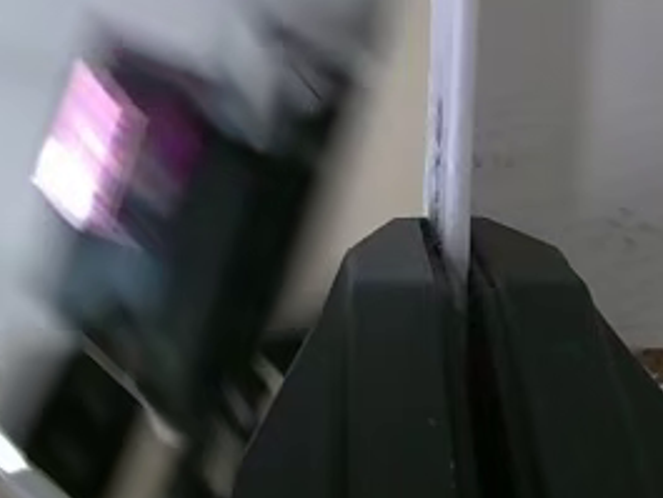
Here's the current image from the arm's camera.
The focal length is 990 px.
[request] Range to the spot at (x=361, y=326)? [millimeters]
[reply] 74 mm.
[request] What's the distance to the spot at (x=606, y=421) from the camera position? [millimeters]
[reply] 69 mm.
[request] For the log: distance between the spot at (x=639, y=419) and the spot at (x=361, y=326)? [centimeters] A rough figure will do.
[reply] 2 cm.
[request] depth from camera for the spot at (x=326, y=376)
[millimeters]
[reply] 71 mm.
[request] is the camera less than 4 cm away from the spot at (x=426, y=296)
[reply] No.
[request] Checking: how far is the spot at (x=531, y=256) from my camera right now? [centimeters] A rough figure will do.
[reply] 8 cm.
